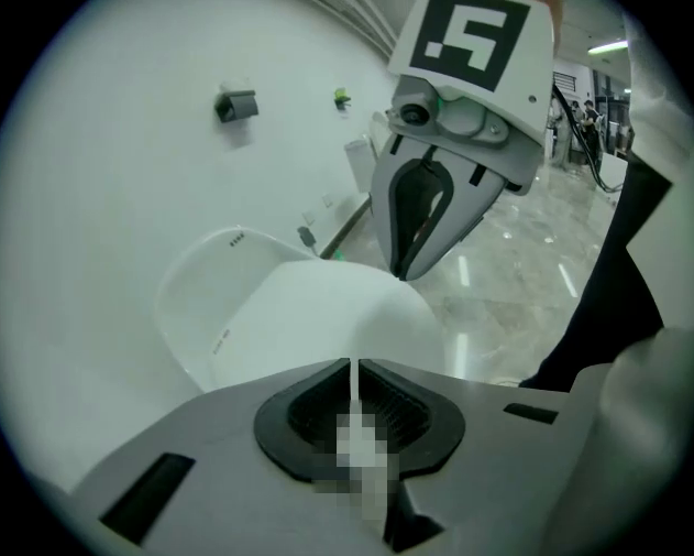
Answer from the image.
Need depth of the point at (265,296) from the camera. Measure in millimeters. 367
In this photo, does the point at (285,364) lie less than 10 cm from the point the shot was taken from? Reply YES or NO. NO
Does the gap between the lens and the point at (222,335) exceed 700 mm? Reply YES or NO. NO
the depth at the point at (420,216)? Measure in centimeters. 15.3
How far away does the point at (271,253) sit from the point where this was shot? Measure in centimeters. 44.6
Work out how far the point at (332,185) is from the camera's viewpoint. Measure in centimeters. 119.2
